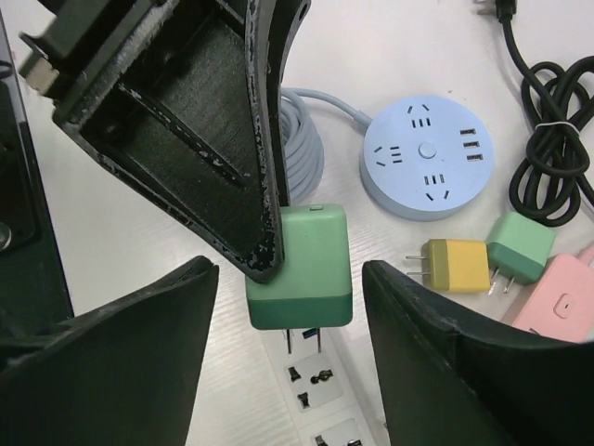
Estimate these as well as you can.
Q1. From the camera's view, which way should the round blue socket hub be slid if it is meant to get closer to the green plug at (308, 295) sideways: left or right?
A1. left

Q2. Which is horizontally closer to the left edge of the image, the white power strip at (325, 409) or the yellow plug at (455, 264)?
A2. the white power strip

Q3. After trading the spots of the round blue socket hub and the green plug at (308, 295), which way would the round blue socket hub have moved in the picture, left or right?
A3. left

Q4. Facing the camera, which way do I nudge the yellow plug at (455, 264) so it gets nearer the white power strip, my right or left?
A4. right

